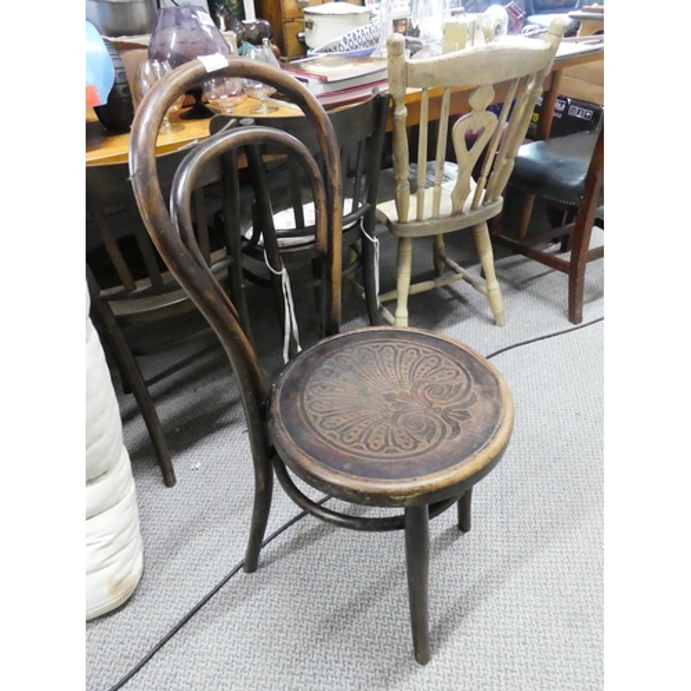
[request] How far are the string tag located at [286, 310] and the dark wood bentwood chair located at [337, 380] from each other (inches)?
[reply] 9.8 inches
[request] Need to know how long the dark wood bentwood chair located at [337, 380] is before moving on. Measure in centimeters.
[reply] 101.8 centimeters
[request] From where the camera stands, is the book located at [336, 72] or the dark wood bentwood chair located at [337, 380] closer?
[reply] the dark wood bentwood chair
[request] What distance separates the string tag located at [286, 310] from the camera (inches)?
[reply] 56.1 inches
